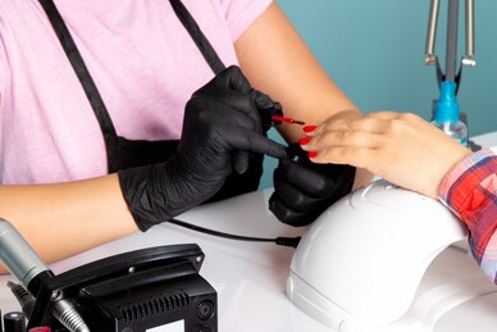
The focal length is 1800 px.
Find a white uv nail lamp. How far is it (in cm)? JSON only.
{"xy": [383, 264], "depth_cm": 173.9}
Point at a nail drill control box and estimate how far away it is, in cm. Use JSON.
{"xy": [142, 305], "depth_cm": 164.9}
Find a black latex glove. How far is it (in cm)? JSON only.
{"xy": [203, 150], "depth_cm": 186.9}
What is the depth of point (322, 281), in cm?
177.7
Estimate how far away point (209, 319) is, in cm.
169.5
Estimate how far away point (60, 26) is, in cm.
212.1
